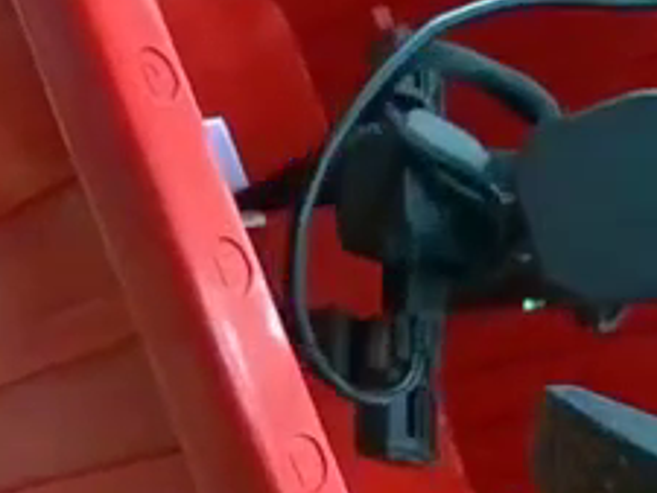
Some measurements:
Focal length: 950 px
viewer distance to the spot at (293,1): 20.8 inches
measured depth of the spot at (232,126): 18.8 inches
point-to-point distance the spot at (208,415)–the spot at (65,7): 2.7 inches
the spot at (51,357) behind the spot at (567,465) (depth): 2.7 inches
